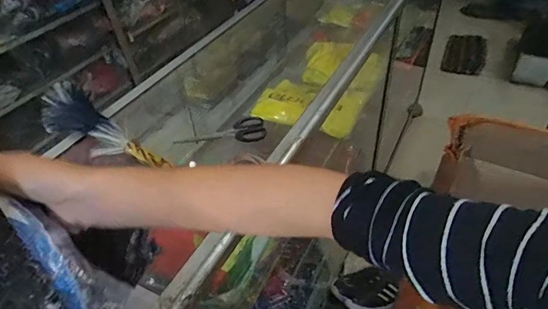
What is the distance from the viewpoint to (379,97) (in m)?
1.250

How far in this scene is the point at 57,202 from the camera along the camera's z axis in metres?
0.305

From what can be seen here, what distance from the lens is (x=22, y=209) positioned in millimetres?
288

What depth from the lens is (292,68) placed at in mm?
1314

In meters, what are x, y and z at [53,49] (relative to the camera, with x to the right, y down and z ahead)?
(-1.023, -0.488, 1.855)

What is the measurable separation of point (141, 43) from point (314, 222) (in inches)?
90.84

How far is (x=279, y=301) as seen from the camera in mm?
1250

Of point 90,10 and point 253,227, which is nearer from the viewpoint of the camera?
point 253,227

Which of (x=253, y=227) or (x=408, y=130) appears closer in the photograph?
(x=253, y=227)

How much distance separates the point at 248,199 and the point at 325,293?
1.012 meters

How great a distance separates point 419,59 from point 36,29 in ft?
6.240

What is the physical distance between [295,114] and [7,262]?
0.845 m

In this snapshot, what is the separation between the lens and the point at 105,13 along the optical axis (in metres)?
2.070

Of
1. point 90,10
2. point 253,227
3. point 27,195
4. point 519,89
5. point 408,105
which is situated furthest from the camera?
point 519,89

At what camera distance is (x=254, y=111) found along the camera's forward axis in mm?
1099

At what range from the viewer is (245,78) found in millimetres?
2708

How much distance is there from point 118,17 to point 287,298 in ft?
5.671

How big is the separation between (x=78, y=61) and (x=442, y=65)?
7.286 ft

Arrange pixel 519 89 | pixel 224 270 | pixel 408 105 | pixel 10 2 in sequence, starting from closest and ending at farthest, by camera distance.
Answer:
pixel 224 270, pixel 10 2, pixel 408 105, pixel 519 89

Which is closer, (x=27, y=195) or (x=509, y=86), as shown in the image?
(x=27, y=195)

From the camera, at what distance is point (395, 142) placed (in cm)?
224.1

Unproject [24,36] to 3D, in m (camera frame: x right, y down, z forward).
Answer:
(-1.064, -0.501, 1.706)

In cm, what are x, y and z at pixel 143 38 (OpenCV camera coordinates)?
(-77.2, -68.9, 237.2)
